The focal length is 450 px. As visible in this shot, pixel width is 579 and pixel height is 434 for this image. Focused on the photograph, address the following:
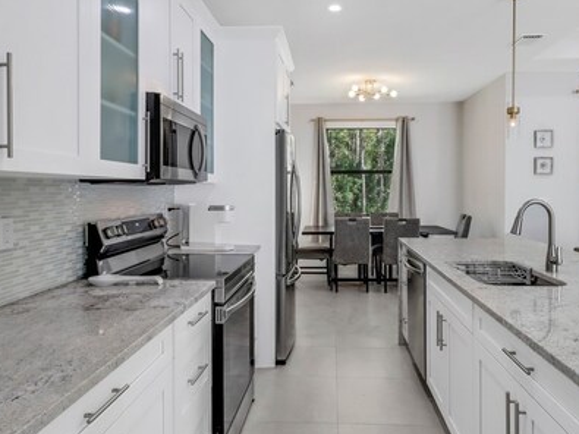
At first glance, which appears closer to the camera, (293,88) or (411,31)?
(411,31)

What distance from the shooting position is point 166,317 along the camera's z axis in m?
1.47

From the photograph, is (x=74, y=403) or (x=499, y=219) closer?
(x=74, y=403)

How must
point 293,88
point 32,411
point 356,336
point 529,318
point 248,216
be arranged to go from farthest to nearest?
point 293,88 > point 356,336 > point 248,216 > point 529,318 > point 32,411

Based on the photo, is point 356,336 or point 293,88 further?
point 293,88

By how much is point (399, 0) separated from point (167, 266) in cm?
244

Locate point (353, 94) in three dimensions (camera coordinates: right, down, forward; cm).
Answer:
(82, -152, 556)

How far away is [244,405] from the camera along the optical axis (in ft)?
8.16

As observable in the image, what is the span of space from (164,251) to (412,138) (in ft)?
16.8

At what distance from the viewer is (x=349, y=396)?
9.28ft

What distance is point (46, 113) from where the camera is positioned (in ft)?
4.34

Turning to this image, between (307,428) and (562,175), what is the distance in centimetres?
441

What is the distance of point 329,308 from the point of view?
5025mm

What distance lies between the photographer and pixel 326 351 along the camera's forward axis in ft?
12.1

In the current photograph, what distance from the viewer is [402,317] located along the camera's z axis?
146 inches

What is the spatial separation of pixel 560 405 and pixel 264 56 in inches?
119

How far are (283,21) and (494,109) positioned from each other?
3167 mm

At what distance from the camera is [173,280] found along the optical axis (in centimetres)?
198

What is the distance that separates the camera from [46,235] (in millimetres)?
1854

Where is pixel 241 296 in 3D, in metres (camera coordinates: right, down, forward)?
(-0.24, 0.41, 2.34)

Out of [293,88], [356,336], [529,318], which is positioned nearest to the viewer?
[529,318]

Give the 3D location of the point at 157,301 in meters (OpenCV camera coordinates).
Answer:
(-0.47, 0.30, 1.66)

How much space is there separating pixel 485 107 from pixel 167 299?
534 centimetres
